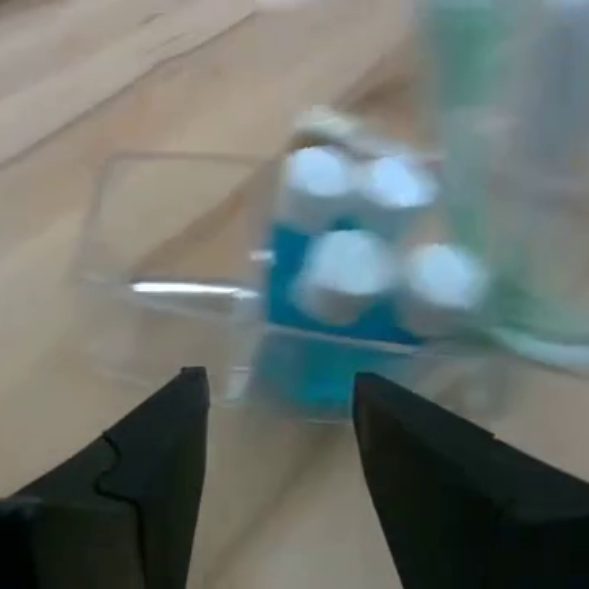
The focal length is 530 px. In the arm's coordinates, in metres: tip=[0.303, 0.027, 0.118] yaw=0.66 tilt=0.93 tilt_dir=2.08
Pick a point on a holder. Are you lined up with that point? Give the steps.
Holder: at (324, 373)
Going straight down, the gripper lands at: (201, 504)
Error right in the picture ≈ 0.035 m
Error up in the picture ≈ 0.035 m
Picture right, in the arm's axes = (cos(yaw), sin(yaw)) = (cos(0.66), sin(0.66)) = (0.790, 0.613)
Picture up, in the arm's axes = (-sin(yaw), cos(yaw)) = (-0.613, 0.790)
Move = error right × picture right + error up × picture up = 0.035 × (0.790, 0.613) + 0.035 × (-0.613, 0.790) = (0.006, 0.049) m
New position = tip + move = (0.303, 0.027) + (0.006, 0.049) = (0.309, 0.076) m
Distance to move = √(0.006² + 0.049²) = 0.049 m
Lined up (within 0.02 m)? 0.049 ≥ 0.02, so no
